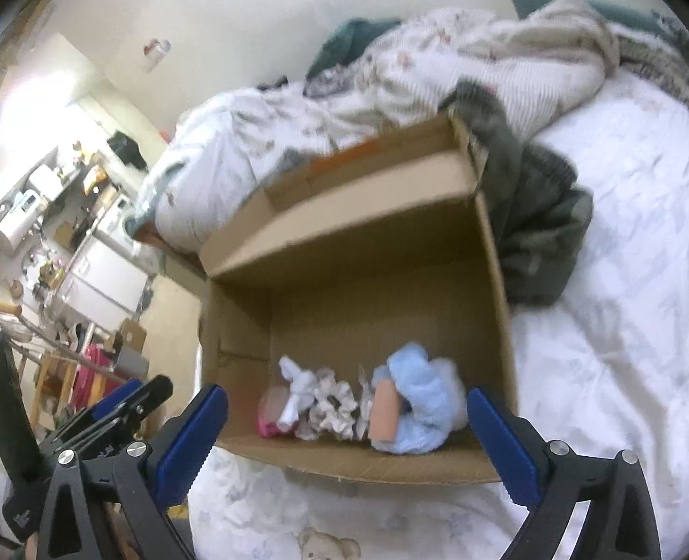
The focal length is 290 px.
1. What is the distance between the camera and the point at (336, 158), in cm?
Approx. 37.0 cm
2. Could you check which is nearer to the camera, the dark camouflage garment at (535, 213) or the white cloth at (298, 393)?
The dark camouflage garment
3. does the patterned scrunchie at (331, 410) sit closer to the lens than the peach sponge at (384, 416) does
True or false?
False
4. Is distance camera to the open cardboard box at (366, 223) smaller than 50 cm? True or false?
True
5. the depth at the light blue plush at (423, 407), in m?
Approx. 0.199 m
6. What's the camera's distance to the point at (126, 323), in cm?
Approx. 172.1 cm
